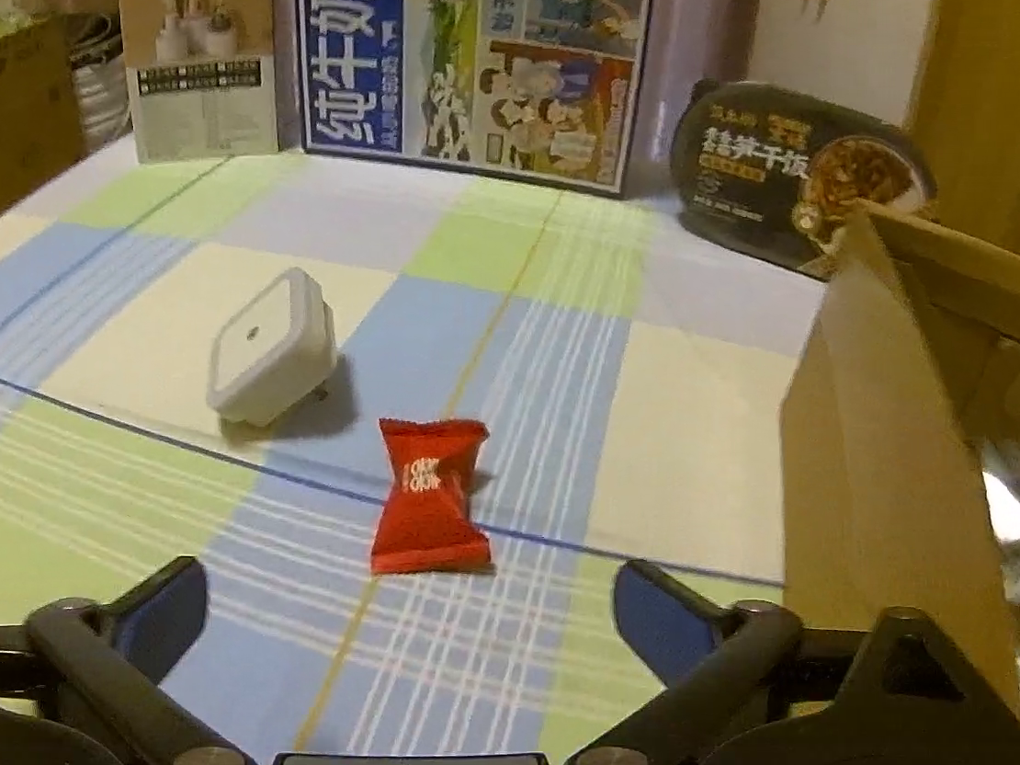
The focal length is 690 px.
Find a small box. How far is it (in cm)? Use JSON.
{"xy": [201, 51], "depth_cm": 50.6}
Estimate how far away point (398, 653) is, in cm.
23.6
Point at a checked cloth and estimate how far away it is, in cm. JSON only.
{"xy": [119, 502], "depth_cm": 28.4}
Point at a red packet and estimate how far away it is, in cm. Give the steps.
Pixel: (431, 497)
Endpoints: (430, 422), (430, 571)
Span in the image = 571 - 422 = 149 px
True span: about 6.1 cm
Distance from the camera = focal length * true span / span in the image = 690 * 6.1 / 149 = 28.2 cm
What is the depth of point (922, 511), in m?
0.141
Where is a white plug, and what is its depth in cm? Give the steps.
Pixel: (270, 359)
Endpoints: (211, 409), (329, 307)
Span in the image = sqrt((329 - 211)^2 + (409 - 307)^2) = 156 px
True span: about 7.1 cm
Distance from the camera = focal length * true span / span in the image = 690 * 7.1 / 156 = 31.4 cm
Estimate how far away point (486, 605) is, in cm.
25.1
